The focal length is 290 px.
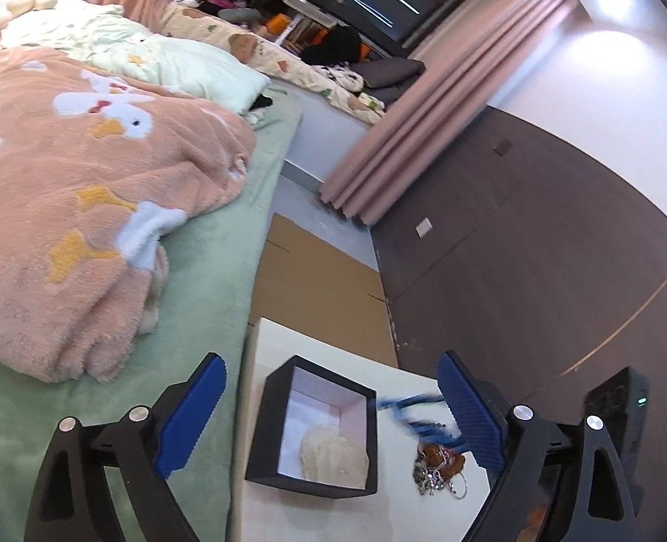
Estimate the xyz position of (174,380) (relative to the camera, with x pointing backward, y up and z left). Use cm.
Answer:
(-22.0, -10.0, 14.6)

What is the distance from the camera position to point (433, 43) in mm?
1706

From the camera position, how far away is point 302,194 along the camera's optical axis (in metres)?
1.725

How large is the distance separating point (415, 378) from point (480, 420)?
40.8 cm

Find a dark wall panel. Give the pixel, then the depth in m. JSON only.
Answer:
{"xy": [539, 258], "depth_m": 0.832}

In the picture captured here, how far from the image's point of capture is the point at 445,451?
340mm

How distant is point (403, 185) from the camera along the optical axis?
1668 millimetres

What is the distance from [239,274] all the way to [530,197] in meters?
1.146

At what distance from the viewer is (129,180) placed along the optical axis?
0.750ft

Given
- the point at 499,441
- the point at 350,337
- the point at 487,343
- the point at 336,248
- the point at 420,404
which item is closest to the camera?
the point at 499,441

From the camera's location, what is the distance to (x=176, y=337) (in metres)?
0.250

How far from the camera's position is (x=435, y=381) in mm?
478

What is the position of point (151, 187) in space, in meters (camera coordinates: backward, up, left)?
(-0.256, 0.092, 0.196)

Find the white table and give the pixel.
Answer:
[330, 538]

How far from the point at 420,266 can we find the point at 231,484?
1314 millimetres

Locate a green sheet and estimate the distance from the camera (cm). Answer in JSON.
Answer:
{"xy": [218, 258], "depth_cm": 35.9}

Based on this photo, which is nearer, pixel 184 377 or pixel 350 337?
pixel 184 377

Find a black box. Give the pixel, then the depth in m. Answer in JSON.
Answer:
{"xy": [311, 484], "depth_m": 0.176}

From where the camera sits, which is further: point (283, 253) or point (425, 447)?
point (283, 253)

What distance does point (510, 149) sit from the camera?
3.740 feet

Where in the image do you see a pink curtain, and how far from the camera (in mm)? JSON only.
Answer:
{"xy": [422, 132], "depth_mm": 1409}

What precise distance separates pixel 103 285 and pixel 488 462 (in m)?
0.254

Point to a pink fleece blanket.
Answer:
(73, 188)
